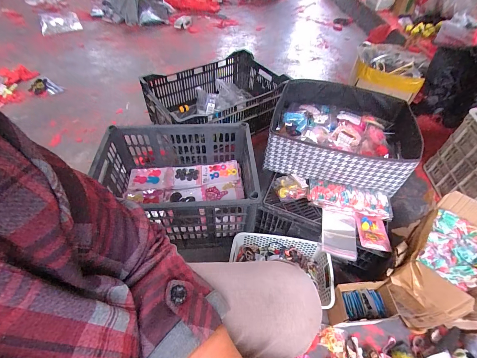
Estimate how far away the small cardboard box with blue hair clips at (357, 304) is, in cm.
68.3
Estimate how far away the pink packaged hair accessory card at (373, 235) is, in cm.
68.7
